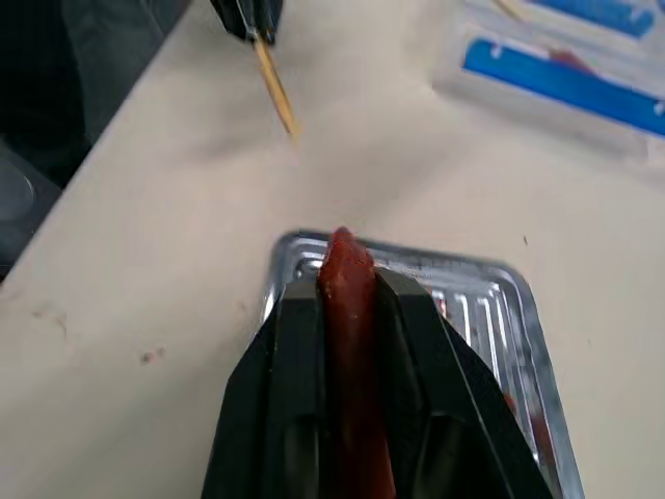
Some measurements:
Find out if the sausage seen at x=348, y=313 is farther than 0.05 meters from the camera Yes
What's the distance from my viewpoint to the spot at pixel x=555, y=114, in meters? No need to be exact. 0.30
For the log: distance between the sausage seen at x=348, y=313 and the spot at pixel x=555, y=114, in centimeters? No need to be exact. 29
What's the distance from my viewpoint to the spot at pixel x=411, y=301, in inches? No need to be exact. 3
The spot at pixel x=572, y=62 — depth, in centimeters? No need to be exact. 28
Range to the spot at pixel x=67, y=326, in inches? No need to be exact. 7
